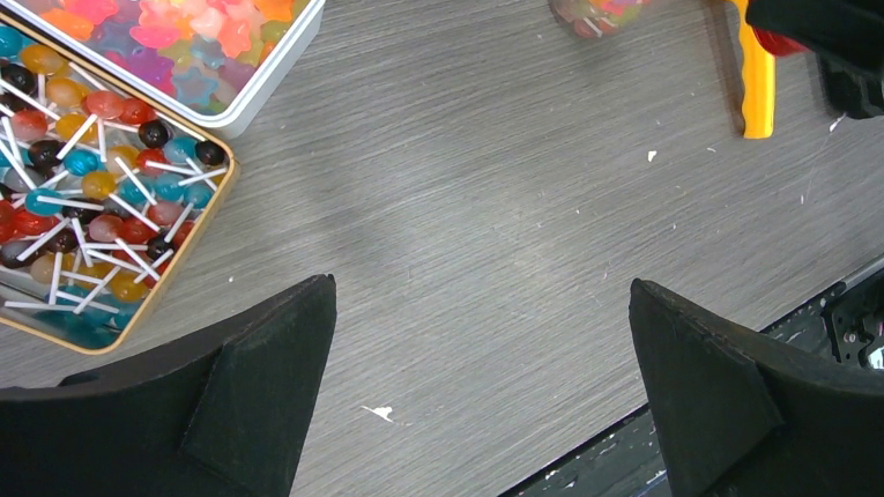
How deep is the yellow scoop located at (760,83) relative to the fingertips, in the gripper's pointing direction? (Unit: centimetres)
Around 27.1 centimetres to go.
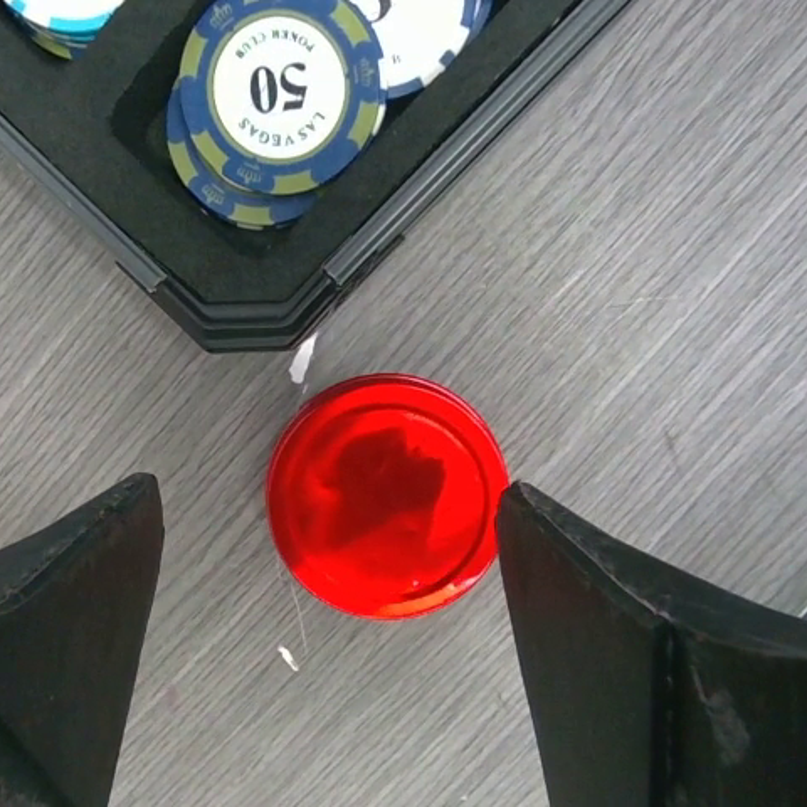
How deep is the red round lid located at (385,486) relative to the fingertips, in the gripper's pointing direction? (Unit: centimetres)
Around 2.3 centimetres to go.
